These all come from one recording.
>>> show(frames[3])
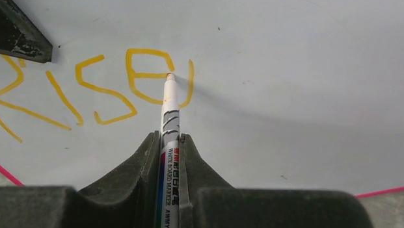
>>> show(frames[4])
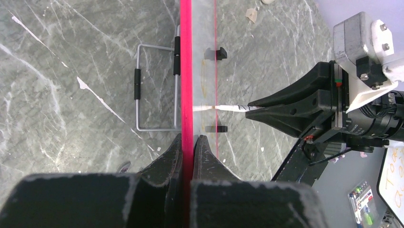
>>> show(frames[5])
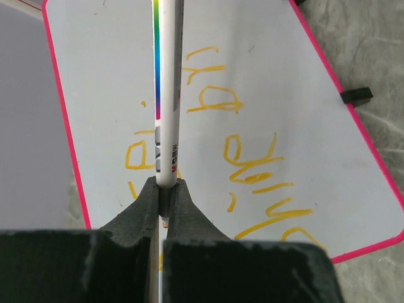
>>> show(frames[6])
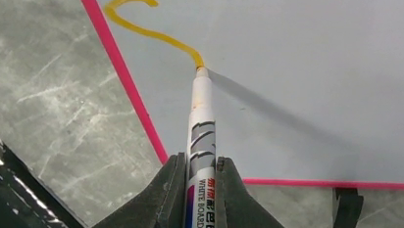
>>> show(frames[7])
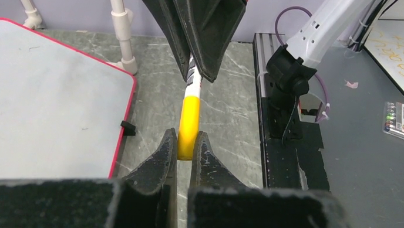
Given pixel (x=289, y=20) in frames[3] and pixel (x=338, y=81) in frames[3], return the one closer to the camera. pixel (x=289, y=20) in frames[3]
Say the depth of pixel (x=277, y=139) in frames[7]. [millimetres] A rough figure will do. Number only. 545
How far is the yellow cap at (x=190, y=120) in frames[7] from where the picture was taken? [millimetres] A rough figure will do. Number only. 148
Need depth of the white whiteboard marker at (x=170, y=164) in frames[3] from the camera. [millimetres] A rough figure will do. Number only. 98
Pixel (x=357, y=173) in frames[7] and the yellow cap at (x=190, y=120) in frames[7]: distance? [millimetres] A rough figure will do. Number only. 483
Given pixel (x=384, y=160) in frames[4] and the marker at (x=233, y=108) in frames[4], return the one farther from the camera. pixel (x=384, y=160) in frames[4]
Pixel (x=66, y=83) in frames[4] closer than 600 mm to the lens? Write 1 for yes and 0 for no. 1
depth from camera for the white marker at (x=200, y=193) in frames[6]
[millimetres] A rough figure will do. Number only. 106
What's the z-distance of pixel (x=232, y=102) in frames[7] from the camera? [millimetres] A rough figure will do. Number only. 611
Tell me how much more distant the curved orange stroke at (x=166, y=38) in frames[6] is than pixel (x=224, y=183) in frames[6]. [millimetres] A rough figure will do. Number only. 58
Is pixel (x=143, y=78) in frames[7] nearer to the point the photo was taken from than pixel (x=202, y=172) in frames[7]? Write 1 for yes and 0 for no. 0
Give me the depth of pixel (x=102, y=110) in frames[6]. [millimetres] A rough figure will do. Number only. 303
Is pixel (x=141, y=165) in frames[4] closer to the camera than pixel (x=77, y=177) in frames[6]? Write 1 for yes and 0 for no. 0
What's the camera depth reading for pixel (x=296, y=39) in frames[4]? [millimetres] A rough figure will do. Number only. 542
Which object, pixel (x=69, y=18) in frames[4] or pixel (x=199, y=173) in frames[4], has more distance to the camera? pixel (x=69, y=18) in frames[4]
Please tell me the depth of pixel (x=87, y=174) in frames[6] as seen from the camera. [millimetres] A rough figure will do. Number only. 305
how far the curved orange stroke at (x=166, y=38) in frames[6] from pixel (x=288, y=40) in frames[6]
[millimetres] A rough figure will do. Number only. 47
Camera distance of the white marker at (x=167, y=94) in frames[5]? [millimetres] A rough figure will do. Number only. 100
